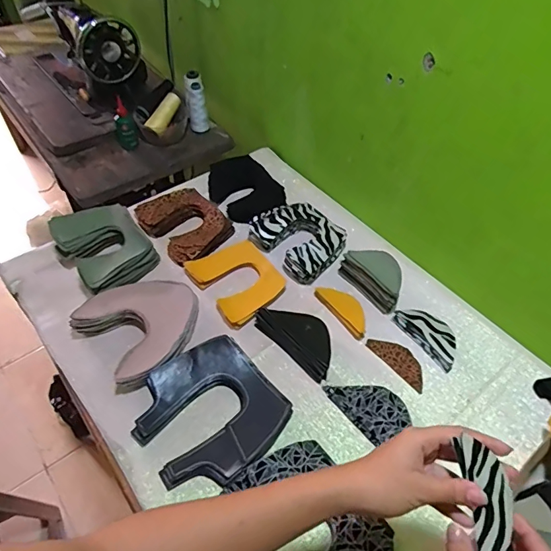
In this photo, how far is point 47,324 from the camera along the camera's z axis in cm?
74.5

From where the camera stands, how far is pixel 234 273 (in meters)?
0.806

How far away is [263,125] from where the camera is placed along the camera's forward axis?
3.586 feet

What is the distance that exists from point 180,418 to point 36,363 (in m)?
1.158

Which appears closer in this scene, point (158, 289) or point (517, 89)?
point (517, 89)

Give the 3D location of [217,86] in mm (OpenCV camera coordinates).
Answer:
(-150, -491, 1161)

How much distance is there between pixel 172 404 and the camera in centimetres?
63.0

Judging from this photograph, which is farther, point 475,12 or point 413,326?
point 413,326

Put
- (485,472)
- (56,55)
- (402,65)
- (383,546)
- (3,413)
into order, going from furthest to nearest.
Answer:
1. (3,413)
2. (56,55)
3. (402,65)
4. (383,546)
5. (485,472)

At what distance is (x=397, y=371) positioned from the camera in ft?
2.263

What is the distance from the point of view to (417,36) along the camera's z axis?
0.634 meters

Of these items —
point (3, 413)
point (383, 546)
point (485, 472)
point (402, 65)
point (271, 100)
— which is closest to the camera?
point (485, 472)

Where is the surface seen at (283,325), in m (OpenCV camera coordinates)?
(0.013, 0.081, 0.725)

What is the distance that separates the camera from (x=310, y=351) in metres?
0.694

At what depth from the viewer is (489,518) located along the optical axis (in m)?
0.357

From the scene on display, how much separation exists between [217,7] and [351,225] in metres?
0.578

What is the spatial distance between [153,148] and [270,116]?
0.955ft

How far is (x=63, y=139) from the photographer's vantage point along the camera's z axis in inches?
41.50

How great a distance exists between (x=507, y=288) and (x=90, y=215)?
726mm

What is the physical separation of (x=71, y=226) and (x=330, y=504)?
663 mm

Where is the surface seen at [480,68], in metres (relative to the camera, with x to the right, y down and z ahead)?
(0.273, -0.276, 0.596)

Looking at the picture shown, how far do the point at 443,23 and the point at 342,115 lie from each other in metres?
0.248
